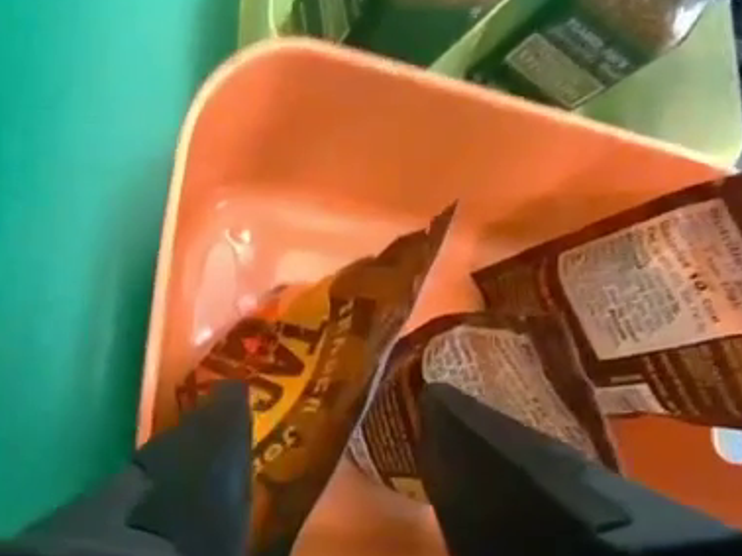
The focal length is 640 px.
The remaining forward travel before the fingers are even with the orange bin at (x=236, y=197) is 0.134 metres.
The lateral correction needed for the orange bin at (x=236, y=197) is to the left.
